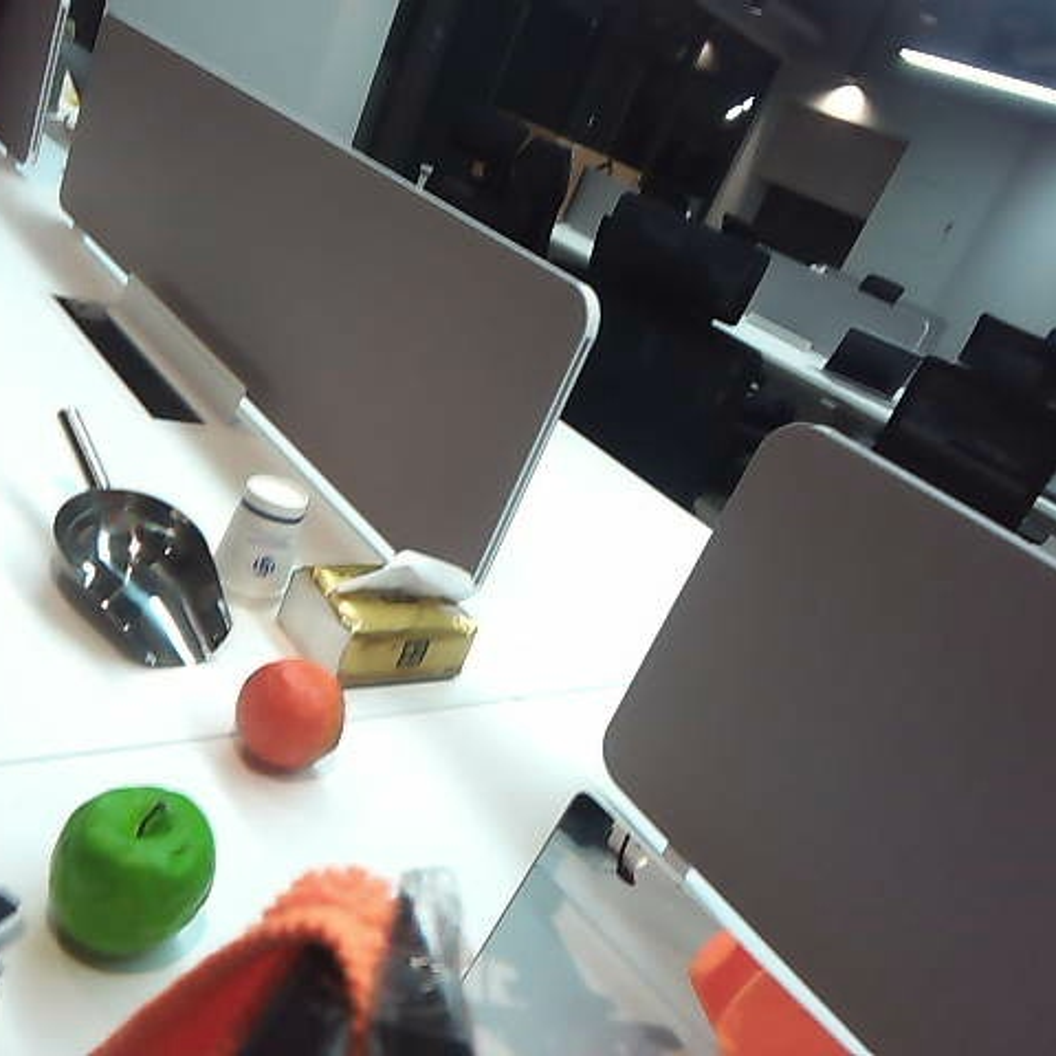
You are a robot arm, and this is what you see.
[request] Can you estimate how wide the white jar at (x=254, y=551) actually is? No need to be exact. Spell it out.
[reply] fifty-five millimetres
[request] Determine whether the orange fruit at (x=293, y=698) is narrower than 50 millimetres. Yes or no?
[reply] no
